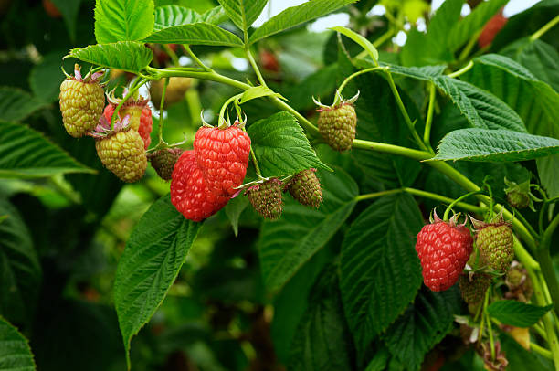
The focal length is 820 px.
(1) Estimate the true distance between the unripe green raspberry seen at column 81, row 103 and the green leaf seen at column 151, row 264. (in millimeters)
Solution: The distance is about 63 millimeters.
(2) what depth is the unripe green raspberry seen at column 81, row 103 at
(in millimeters)
Solution: 267 millimeters.
(3) distance the ripe red raspberry seen at column 443, row 252 and the surface at column 397, row 277
(in millimeters)
Solution: Around 52 millimeters, point to point.
(4) distance camera the green leaf seen at column 151, row 264
(in millimeters)
Solution: The depth is 293 millimeters.
(5) How much more distant than the surface at column 261, row 175 is the surface at column 361, row 83 (millimeters)?
Solution: Depth difference is 52 millimeters.
(6) Between the surface at column 522, row 152 and the surface at column 261, row 175, what's the distance (millimeters)?
Solution: Estimated: 83 millimeters.
(7) Tell me the distance between the camera and the ripe red raspberry seen at column 443, row 252. (in millimeters)
Solution: Roughly 269 millimeters.
